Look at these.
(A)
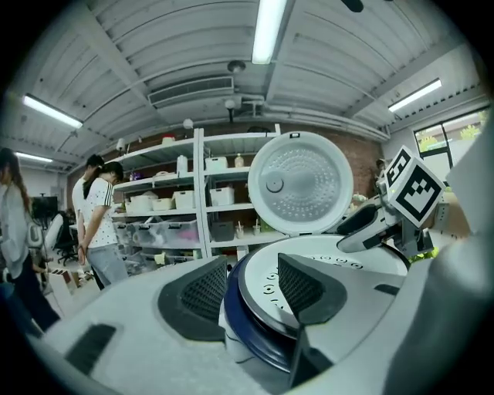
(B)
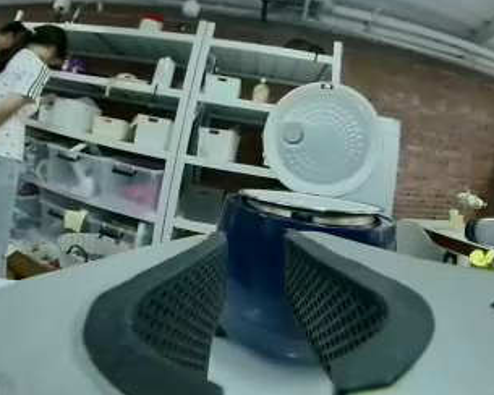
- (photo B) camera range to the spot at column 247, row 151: 209.3 centimeters
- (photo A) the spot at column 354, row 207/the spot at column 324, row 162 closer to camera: The spot at column 324, row 162
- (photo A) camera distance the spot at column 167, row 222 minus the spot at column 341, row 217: 92.0 centimeters
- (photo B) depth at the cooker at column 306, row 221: 29.1 centimeters
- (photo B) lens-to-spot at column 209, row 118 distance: 204.3 centimeters
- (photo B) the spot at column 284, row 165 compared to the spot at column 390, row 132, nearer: The spot at column 284, row 165
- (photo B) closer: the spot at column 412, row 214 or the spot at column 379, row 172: The spot at column 379, row 172
